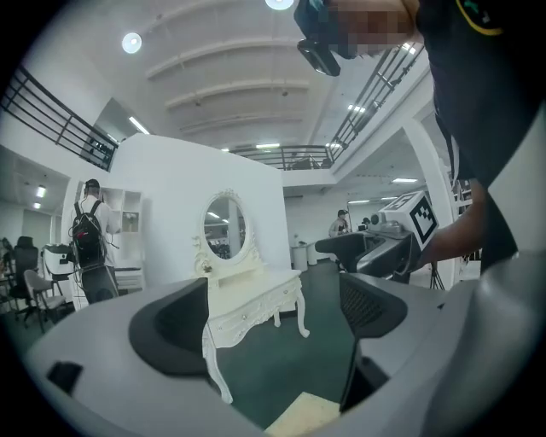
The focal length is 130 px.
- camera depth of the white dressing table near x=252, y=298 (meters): 0.707
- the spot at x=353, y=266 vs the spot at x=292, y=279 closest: spot at x=353, y=266
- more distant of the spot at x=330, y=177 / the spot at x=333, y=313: spot at x=330, y=177
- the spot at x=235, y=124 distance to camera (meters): 4.761
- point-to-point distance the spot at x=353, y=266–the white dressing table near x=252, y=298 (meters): 0.777
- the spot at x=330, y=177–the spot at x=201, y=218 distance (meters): 3.327
